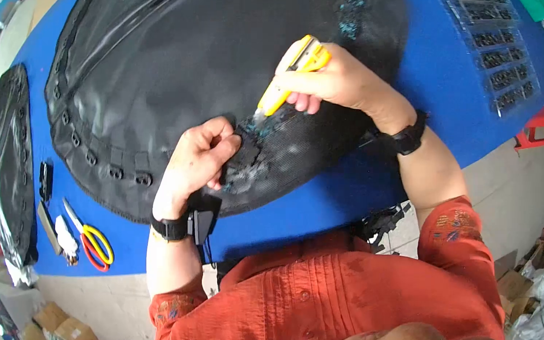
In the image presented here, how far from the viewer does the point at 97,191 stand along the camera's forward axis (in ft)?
1.20

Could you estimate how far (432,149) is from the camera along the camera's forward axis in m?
0.24

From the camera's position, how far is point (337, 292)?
0.766 feet

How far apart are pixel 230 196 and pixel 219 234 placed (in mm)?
71

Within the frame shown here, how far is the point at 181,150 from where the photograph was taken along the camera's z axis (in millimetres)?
272

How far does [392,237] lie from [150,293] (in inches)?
45.67

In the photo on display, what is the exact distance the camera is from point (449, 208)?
0.24 m

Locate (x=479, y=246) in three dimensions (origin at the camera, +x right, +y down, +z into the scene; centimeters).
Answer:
(24.8, 10.1, 17.0)

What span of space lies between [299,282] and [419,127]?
255 mm

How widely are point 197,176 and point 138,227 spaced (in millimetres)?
218

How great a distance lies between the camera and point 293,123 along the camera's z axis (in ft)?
1.09

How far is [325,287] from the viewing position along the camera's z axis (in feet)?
0.81

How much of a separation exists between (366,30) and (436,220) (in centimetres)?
33.2

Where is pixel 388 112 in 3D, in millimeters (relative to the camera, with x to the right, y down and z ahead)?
(135, -65, 227)

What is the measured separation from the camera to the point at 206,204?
0.35 metres

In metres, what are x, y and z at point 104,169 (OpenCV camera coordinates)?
(-0.342, 0.007, 0.360)

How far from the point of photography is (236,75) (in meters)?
0.32
